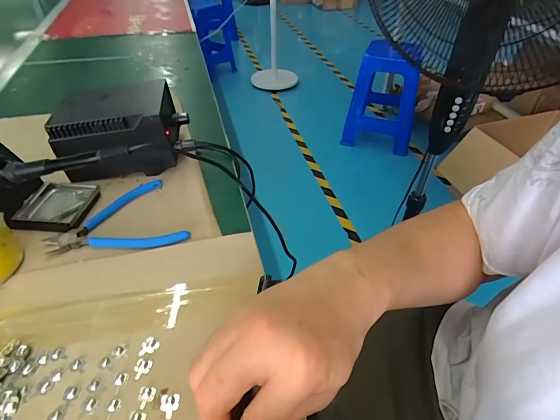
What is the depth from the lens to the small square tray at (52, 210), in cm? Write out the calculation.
Edges: (3, 211), (87, 214)
Physical size parallel to the image plane ≈ 9.8 cm
Apparent size = √((87 - 3)² + (214 - 211)²) = 84 px
Focal length ≈ 350 px
Distance = focal length · physical size / apparent size = 350 · 9.8 / 84 = 40.8 cm
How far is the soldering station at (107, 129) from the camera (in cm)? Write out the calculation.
Edges: (48, 143), (189, 123)
Physical size parallel to the image plane ≈ 19.2 cm
Apparent size = √((189 - 48)² + (143 - 123)²) = 142 px
Distance = focal length · physical size / apparent size = 350 · 19.2 / 142 = 47.3 cm
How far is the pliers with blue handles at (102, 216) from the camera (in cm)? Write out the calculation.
Edges: (42, 242), (162, 182)
Physical size parallel to the image plane ≈ 15.5 cm
Apparent size = √((162 - 42)² + (242 - 182)²) = 134 px
Distance = focal length · physical size / apparent size = 350 · 15.5 / 134 = 40.5 cm
